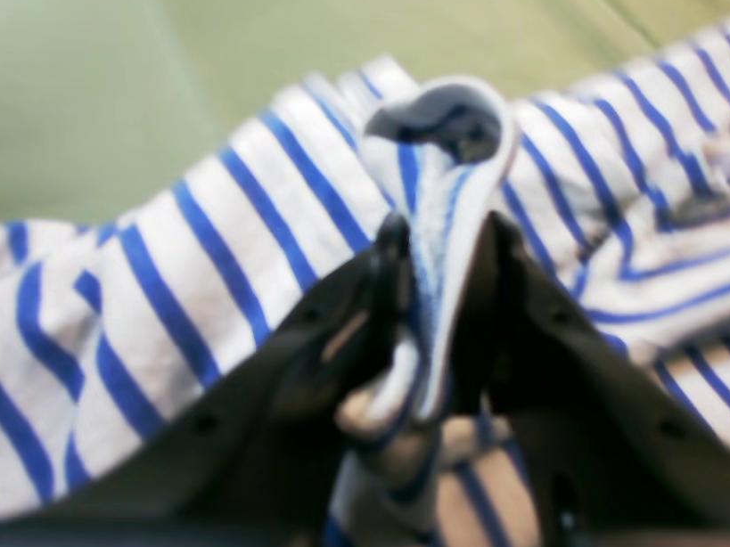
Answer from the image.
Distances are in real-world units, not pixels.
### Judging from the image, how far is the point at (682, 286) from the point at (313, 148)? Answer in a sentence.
Taking depth into account, the point at (682, 286) and the point at (313, 148) are 15.3 cm apart.

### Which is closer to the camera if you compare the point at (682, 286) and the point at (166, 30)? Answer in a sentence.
Checking the point at (682, 286) against the point at (166, 30), the one with less depth is the point at (682, 286).

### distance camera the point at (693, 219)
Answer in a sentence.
The point at (693, 219) lies at roughly 17.6 cm from the camera.

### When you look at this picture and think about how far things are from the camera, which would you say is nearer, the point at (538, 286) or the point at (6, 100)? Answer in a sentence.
The point at (538, 286) and the point at (6, 100) differ in depth, and the closer of them is the point at (538, 286).

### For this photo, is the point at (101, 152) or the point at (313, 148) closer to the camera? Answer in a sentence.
Depth-wise, of the point at (101, 152) and the point at (313, 148), the nearer is the point at (313, 148).

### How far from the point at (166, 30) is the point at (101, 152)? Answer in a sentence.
The vector from the point at (101, 152) to the point at (166, 30) has a length of 8.0 cm.

